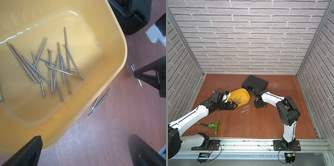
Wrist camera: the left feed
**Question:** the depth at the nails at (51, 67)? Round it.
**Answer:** 17 centimeters

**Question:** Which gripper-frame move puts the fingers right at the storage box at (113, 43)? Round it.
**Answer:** right: 6 centimeters, up: 7 centimeters, forward: 15 centimeters

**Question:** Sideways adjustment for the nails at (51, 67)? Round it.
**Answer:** left: 6 centimeters

